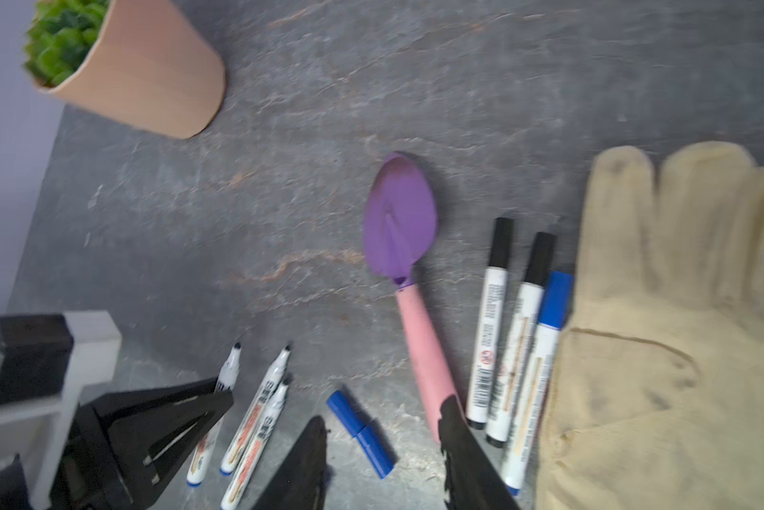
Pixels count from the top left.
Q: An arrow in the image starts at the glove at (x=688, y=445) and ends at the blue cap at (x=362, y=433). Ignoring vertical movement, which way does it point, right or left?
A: left
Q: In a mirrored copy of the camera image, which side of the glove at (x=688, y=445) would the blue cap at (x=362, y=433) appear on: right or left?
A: right
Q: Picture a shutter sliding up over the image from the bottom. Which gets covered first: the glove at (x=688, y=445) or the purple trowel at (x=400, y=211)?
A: the glove
